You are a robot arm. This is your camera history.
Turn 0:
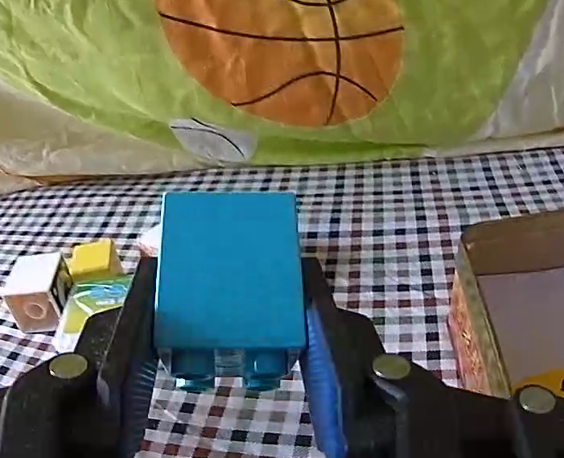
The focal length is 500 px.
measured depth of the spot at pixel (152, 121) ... 36 cm
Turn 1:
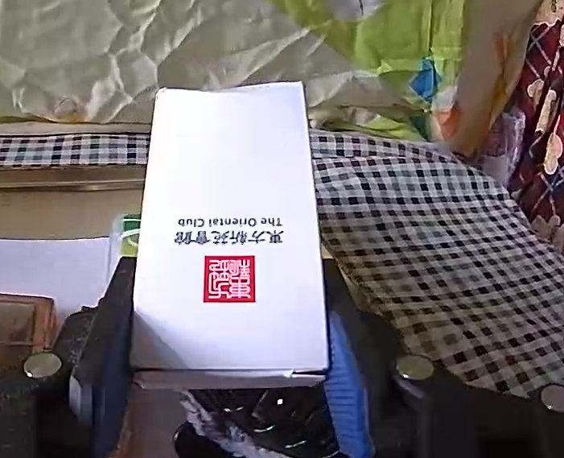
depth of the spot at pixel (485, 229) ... 36 cm
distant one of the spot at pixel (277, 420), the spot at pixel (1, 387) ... the spot at pixel (277, 420)
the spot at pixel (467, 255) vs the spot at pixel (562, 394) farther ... the spot at pixel (467, 255)
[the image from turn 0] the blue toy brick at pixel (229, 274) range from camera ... 11 cm
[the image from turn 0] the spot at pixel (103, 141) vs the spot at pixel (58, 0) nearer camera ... the spot at pixel (58, 0)
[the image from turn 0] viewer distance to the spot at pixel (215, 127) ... 35 cm
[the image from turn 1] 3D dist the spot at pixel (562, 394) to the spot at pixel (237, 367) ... 6 cm
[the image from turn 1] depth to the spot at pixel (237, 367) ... 10 cm
